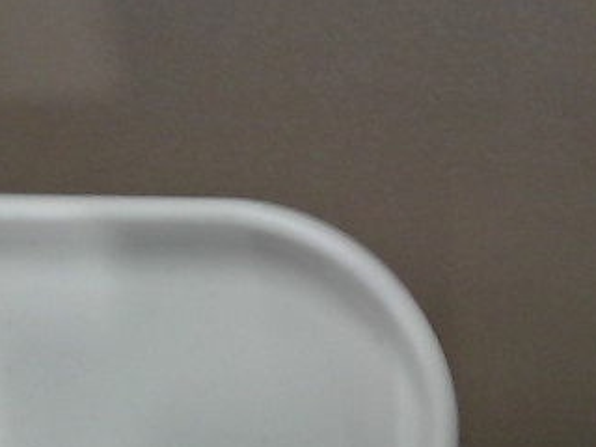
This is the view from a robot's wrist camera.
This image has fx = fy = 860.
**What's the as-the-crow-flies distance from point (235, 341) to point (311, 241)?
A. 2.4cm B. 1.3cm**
A

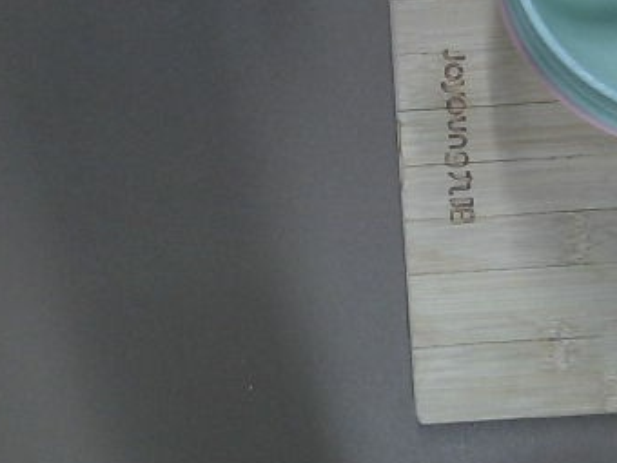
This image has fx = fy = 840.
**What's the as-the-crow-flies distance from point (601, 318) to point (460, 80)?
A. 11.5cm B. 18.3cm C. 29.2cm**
A

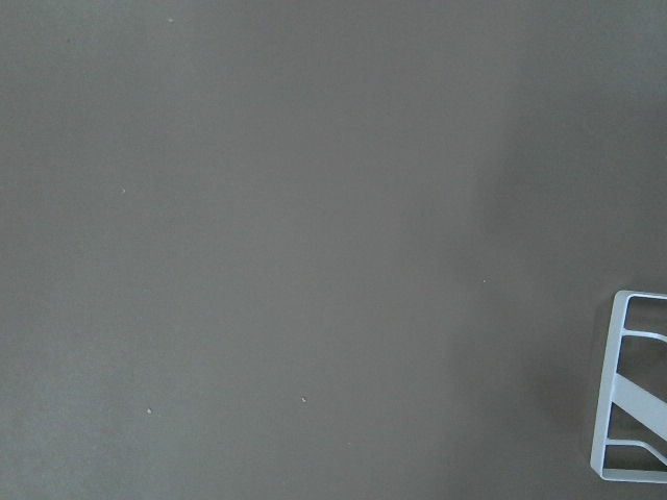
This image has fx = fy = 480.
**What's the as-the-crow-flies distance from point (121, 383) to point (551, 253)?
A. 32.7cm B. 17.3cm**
A

